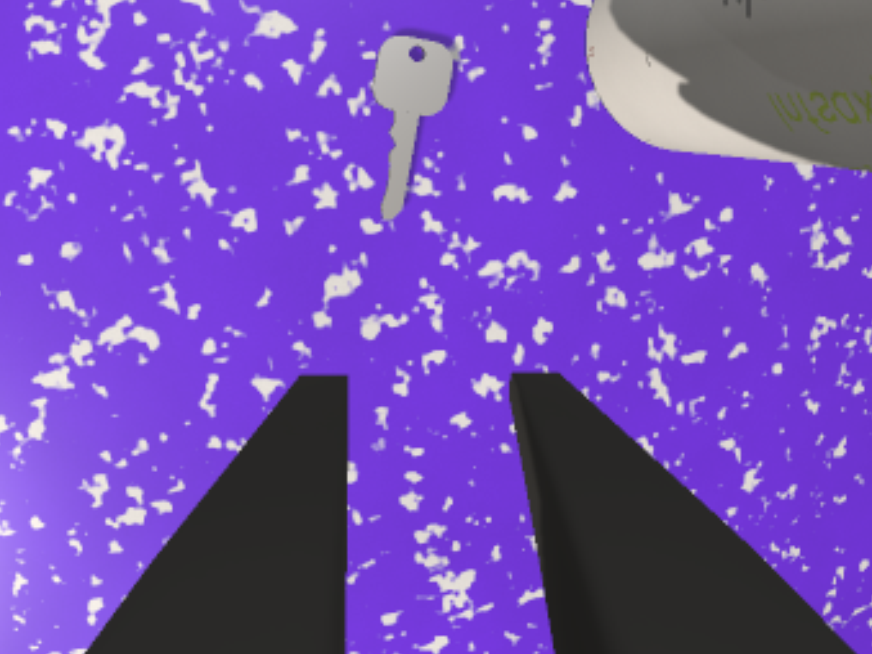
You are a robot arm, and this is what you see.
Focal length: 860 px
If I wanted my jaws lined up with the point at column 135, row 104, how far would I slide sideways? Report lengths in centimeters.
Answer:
left by 6.4 cm
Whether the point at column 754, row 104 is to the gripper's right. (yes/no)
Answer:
yes
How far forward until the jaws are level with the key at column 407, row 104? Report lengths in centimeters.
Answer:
about 10.7 cm
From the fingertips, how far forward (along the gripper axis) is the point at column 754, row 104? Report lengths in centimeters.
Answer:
about 4.2 cm
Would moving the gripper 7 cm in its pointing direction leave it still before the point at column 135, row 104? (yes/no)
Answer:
yes
